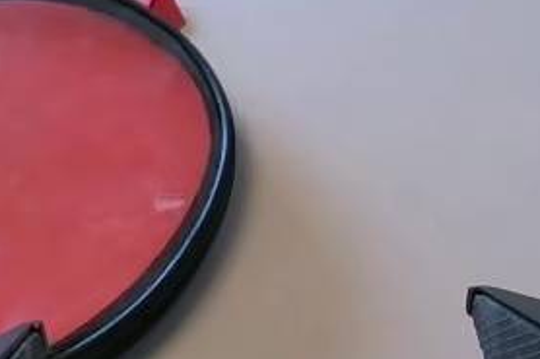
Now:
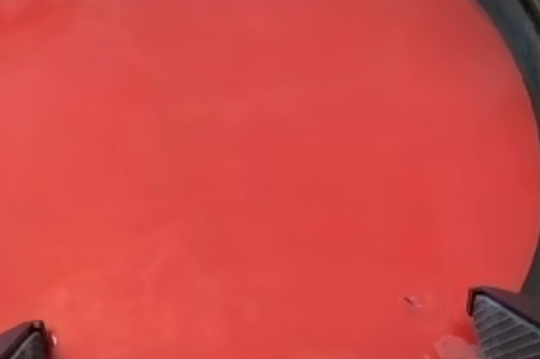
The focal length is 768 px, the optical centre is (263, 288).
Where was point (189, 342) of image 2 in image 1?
[62, 229]
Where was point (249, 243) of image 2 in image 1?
[83, 178]
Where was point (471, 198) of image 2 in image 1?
[198, 130]
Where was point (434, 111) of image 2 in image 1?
[170, 93]
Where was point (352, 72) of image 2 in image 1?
[122, 85]
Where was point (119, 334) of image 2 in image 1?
[24, 234]
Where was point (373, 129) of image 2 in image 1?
[139, 109]
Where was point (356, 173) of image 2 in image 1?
[134, 132]
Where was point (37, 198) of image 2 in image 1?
out of view
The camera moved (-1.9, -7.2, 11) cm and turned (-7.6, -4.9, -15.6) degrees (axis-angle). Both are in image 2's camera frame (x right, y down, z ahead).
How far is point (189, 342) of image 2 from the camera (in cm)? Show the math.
Match in image 1: (62, 229)
Lens distortion: small
Corrected for the turn = (62, 229) rotated by (7.6, 4.9, 15.6) degrees = (163, 84)
Parallax in y = 84 - 342 = -258 px
Pixels from centre = 84 - 288 = -204 px
Depth = (focal length * move down - pixels from centre * move ahead) / parallax = (768 * (-7.2) - (-204) * 11) / (-258) = (-5529.6 - (-2244)) / (-258) = -3285.6 / (-258) = 12.7 cm
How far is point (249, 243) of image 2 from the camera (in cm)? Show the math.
Match in image 1: (83, 178)
Lens distortion: small
Corrected for the turn = (83, 178) rotated by (7.6, 4.9, 15.6) degrees = (196, 38)
Parallax in y = 38 - 243 = -205 px
Pixels from centre = 38 - 288 = -250 px
Depth = (focal length * move down - pixels from centre * move ahead) / parallax = (768 * (-7.2) - (-250) * 11) / (-205) = (-5529.6 - (-2750)) / (-205) = -2779.6 / (-205) = 13.6 cm
